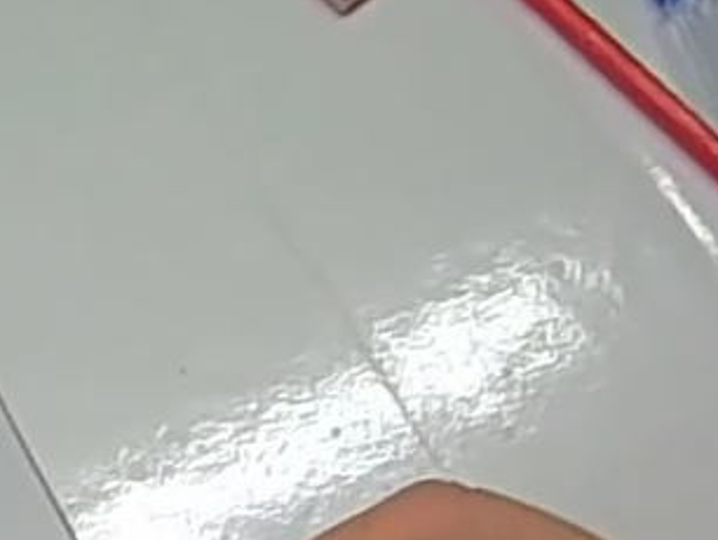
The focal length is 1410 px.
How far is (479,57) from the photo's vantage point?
291 mm

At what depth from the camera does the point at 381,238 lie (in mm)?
276

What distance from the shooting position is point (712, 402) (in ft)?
0.891

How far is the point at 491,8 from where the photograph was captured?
0.295 metres

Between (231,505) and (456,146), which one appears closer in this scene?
(231,505)

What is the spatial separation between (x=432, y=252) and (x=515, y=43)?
0.161 feet

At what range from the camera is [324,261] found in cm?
27.2

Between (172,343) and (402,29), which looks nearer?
(172,343)

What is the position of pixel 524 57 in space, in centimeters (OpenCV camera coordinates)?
(3.4, -4.3, 29.2)

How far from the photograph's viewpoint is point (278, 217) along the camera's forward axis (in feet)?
0.900

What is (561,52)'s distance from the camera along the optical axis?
292mm

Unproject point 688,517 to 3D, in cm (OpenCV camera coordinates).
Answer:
(5.9, 4.5, 26.4)

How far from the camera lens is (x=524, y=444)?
0.262 meters

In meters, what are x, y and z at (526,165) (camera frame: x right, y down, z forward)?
(0.033, -0.021, 0.285)

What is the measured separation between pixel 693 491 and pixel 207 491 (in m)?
0.089

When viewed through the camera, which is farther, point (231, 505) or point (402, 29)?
point (402, 29)

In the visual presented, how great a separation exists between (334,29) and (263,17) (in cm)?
1.5

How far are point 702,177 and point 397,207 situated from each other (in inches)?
2.38

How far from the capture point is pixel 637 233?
0.280 m

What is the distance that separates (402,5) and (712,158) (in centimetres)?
6.9

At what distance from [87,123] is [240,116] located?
3.0 cm
